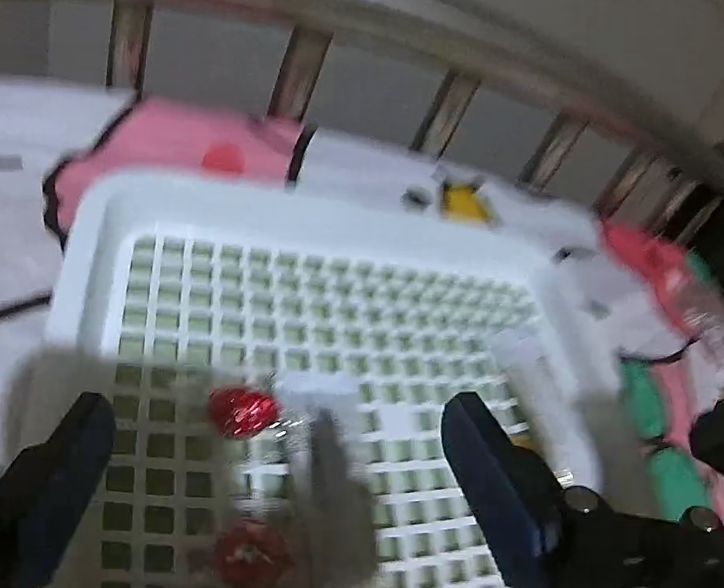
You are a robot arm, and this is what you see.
### Does the spot at (x=364, y=269) appear deeper in the image than the spot at (x=305, y=107)? Write 1 for yes and 0 for no.
0

### Which of the spot at (x=16, y=291) and the spot at (x=549, y=208) is at the greater distance from the camera? Answer in a sentence.
Of the pair the spot at (x=16, y=291) and the spot at (x=549, y=208), the one farther out is the spot at (x=549, y=208).

### What distance separates the spot at (x=612, y=406) from the camera? Answer in a sentence.
From where the picture was taken, the spot at (x=612, y=406) is about 27.1 centimetres away.

### how far the spot at (x=612, y=406) from the spot at (x=305, y=107)
Answer in a sentence.
The vector from the spot at (x=612, y=406) to the spot at (x=305, y=107) has a length of 31.8 centimetres.

